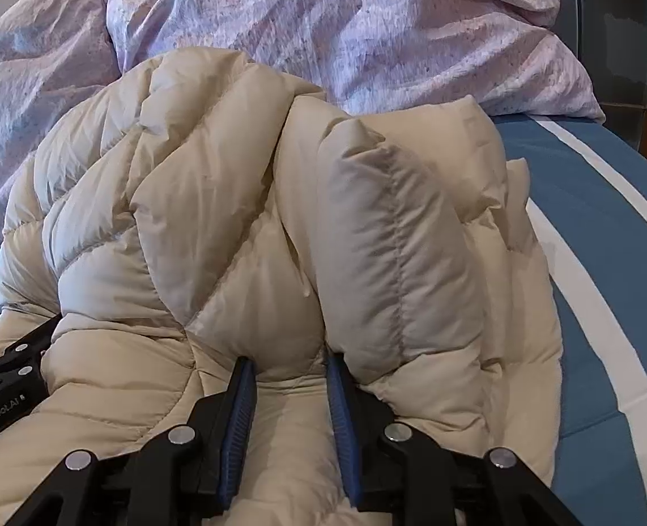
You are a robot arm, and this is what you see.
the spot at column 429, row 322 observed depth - 87 millimeters.
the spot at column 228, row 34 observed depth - 280 millimeters.
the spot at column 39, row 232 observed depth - 144 millimeters.
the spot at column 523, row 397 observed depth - 98 millimeters.
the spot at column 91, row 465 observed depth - 54 millimeters.
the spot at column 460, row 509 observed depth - 60 millimeters.
